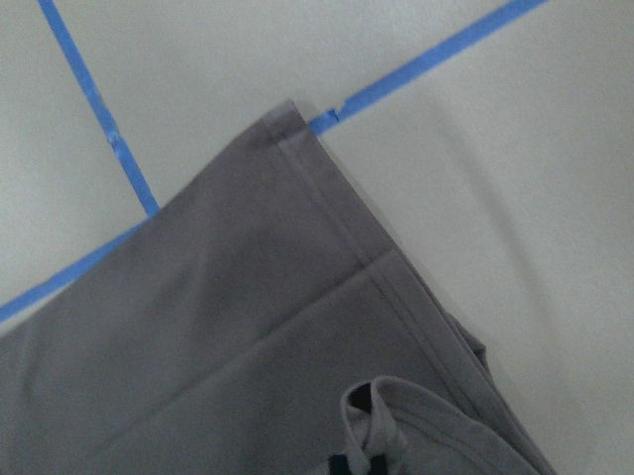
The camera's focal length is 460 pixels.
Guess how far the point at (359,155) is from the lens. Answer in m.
0.260 meters
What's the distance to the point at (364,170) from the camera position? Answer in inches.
10.2 inches
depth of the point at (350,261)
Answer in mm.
261 millimeters
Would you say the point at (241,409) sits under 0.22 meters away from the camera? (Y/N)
N
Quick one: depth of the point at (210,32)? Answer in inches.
10.8 inches
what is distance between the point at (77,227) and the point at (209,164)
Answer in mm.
102 millimeters
